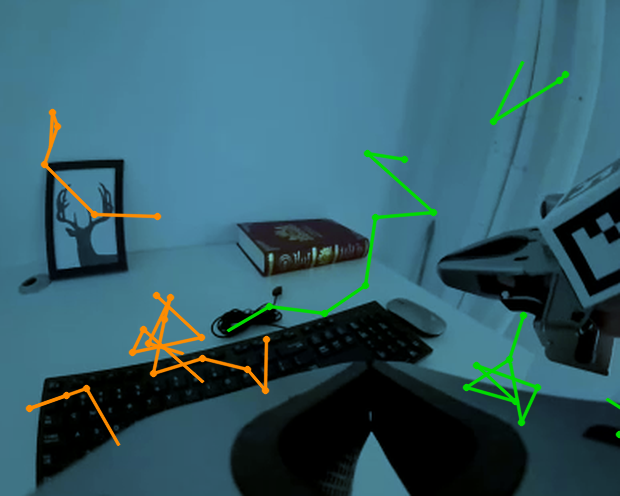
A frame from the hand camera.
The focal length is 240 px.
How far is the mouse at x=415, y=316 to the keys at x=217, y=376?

30 cm.

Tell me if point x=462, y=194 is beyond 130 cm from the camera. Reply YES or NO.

NO.

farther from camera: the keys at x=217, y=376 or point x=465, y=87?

Point x=465, y=87.

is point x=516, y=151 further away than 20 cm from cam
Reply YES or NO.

YES.

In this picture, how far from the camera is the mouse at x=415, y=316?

36 cm.

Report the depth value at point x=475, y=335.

34 cm.

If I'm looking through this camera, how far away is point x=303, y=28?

44 cm.

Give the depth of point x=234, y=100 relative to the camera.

46 cm.

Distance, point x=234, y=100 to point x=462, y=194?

87 cm.

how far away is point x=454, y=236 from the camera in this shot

90 cm.

